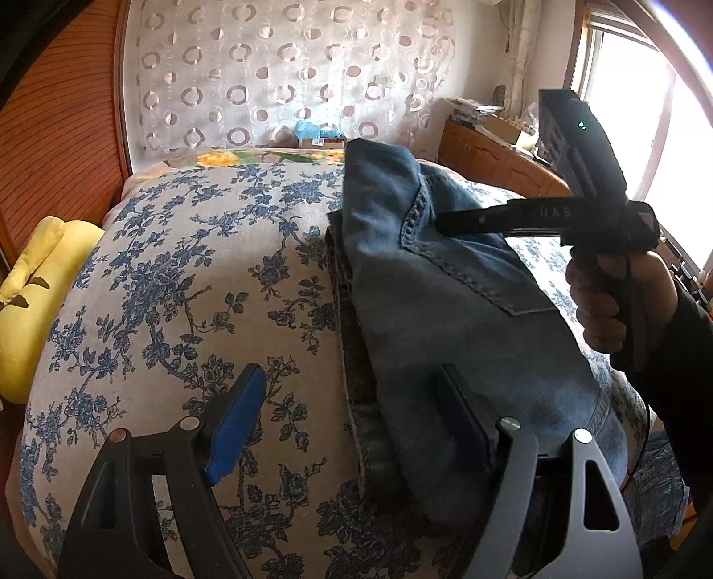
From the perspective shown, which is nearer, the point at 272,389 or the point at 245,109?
the point at 272,389

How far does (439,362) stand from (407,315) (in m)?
0.03

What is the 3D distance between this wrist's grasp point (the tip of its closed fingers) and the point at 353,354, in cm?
2.5

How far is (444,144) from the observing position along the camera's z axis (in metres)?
1.83

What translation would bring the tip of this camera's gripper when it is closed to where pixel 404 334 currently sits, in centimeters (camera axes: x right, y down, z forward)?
(2.7, -1.8, 0.0)

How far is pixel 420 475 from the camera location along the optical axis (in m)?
0.09

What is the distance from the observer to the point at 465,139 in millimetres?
1607

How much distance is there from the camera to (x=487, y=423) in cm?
7.0

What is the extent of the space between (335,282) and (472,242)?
10.2 cm

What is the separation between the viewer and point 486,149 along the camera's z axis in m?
1.47

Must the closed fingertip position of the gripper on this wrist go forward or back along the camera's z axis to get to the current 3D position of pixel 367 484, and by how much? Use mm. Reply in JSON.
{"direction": "back", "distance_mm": 28}

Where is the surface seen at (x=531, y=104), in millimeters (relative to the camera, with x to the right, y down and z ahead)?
(1276, -1363, 1239)

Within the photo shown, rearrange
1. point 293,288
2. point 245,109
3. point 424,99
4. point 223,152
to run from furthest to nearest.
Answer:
point 424,99
point 245,109
point 223,152
point 293,288

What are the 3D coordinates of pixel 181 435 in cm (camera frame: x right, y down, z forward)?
(-4.9, 4.0, 6.2)

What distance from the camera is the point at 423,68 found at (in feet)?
4.53

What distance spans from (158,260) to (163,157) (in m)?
1.93

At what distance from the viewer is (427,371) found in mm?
118

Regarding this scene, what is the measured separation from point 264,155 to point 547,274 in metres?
1.14

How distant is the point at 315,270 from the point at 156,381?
0.441 ft

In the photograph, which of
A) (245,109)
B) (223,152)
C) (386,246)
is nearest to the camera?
(386,246)

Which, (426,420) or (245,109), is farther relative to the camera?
(245,109)

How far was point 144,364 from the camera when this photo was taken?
0.13 m

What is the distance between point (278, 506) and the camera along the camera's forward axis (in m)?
0.09

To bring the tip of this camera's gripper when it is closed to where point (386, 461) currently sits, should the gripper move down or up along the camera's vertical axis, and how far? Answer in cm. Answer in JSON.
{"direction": "down", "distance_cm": 3.7}

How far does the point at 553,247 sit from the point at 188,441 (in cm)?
44.2

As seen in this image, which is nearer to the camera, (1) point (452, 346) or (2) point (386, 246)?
(1) point (452, 346)

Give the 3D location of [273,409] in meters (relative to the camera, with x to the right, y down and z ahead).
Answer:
(-0.038, 0.056, 0.128)
